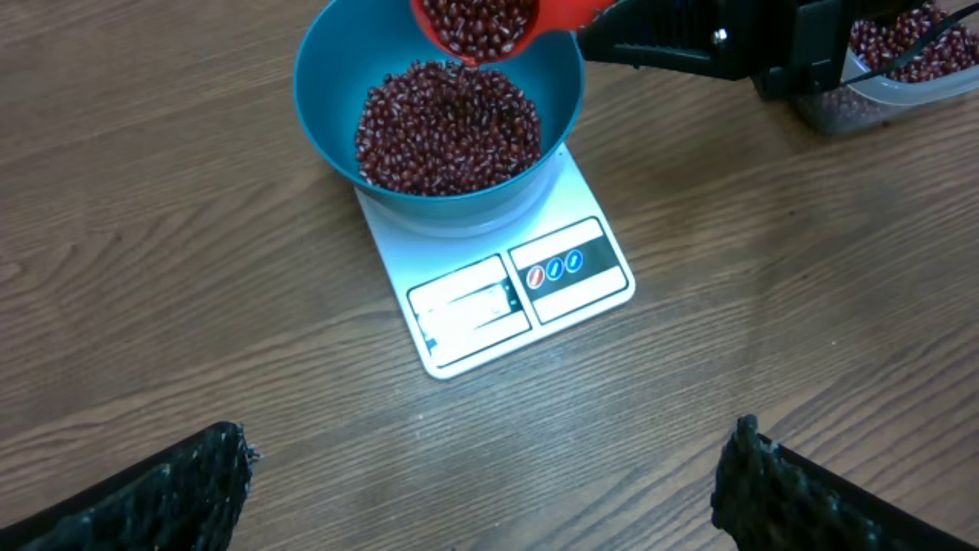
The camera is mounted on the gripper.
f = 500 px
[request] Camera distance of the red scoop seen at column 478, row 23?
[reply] About 246mm.
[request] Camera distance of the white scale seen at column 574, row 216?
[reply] About 344mm.
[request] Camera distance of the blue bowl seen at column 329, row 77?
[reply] About 307mm.
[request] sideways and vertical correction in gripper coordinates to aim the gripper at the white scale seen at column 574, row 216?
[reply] 58mm to the right; 42mm down.
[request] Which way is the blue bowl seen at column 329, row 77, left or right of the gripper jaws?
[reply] Left.
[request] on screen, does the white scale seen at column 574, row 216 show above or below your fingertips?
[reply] Above.
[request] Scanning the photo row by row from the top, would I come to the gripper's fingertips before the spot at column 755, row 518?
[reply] Yes.
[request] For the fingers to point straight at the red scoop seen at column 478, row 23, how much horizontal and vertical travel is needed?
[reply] 6mm to the left; 77mm up.
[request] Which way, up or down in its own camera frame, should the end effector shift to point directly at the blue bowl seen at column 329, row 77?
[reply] Up.
